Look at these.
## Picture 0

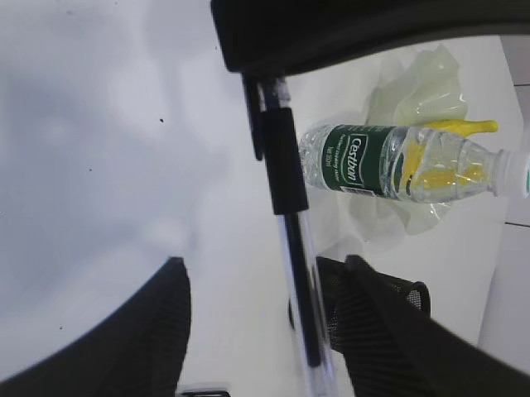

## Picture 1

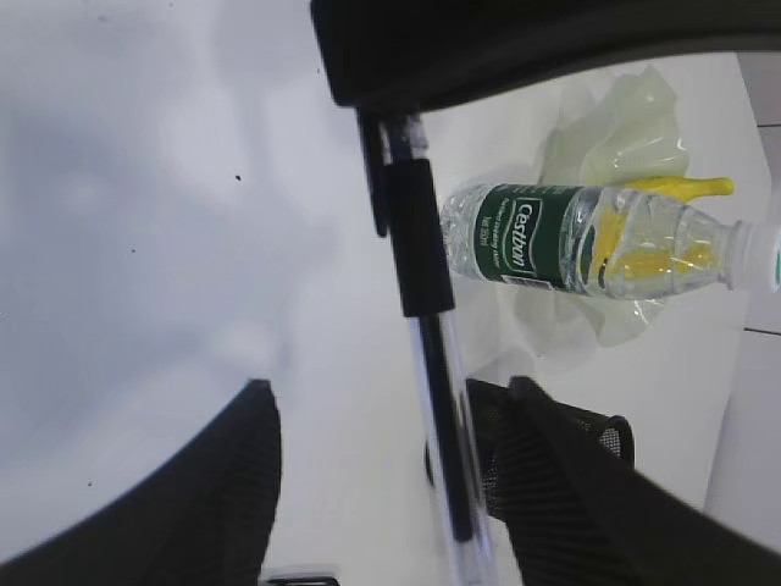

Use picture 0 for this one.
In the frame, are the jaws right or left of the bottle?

left

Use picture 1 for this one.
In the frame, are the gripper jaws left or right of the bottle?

left

